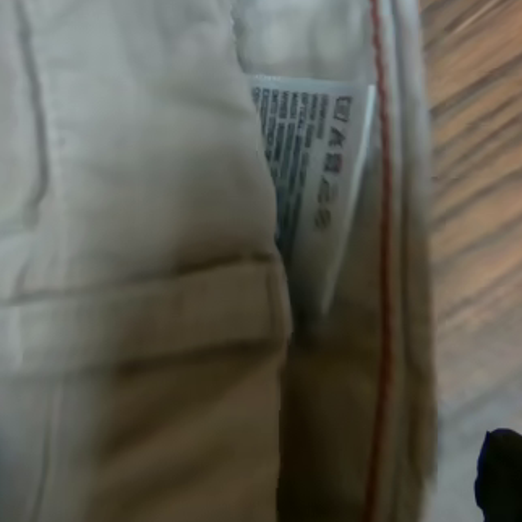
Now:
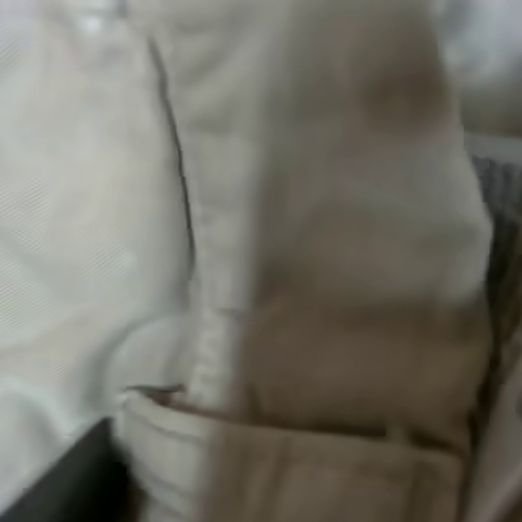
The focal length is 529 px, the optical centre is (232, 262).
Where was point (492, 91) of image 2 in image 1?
[282, 50]
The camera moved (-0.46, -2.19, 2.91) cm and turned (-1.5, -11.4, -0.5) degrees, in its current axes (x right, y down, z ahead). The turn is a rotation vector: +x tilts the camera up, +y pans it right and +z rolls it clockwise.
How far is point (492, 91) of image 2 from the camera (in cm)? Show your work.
Same point in image 1: (282, 50)
Lens distortion: small
Without the rotation = (282, 50) rotated by (1.5, 11.4, 0.5) degrees = (395, 26)
Shift in x = 395 - 492 = -97 px
Pixels from centre = 395 - 232 = 163 px
Depth = (focal length * move right - pixels from centre * move ahead) / shift = (529 * (-0.46) - 163 * 2.91) / (-97) = (-243.34 - 474.33) / (-97) = -717.67 / (-97) = 7.4 cm
